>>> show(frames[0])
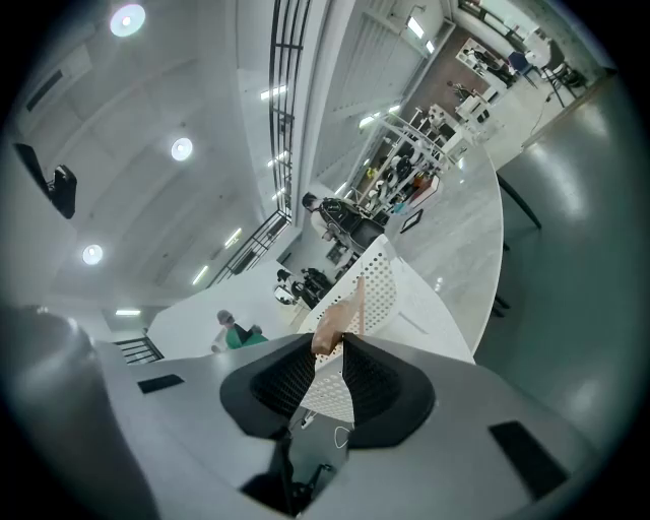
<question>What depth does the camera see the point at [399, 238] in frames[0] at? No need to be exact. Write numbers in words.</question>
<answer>Three feet.</answer>
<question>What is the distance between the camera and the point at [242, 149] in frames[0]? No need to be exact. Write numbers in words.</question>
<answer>Eleven feet.</answer>
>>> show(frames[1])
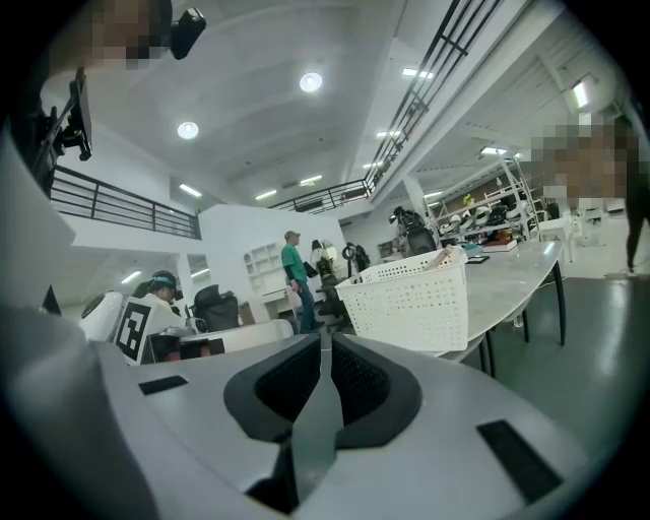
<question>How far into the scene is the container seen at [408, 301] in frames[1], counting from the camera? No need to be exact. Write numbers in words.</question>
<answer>One foot.</answer>
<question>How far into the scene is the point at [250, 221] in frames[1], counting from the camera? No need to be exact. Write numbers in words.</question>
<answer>Twelve feet.</answer>
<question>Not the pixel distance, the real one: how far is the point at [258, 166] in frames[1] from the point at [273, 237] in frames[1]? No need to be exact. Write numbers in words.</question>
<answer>Eleven feet.</answer>
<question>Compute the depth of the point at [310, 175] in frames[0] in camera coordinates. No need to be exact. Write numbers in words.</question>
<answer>Ten feet.</answer>
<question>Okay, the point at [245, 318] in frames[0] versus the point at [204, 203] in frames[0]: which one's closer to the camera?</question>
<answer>The point at [245, 318] in frames[0].</answer>
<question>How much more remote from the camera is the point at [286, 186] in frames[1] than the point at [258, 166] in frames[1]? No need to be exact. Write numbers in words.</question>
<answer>Three feet.</answer>
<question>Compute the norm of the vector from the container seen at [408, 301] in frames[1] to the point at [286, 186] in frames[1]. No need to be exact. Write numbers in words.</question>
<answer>Twenty-one feet.</answer>
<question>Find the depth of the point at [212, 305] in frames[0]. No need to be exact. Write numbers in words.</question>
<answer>Nine feet.</answer>
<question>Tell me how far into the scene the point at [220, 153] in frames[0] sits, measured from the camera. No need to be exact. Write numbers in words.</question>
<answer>Ten feet.</answer>
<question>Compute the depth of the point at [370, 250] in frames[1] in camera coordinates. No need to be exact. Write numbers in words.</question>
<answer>Eighteen feet.</answer>
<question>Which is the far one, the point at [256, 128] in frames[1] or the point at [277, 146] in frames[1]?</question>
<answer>The point at [277, 146] in frames[1].</answer>
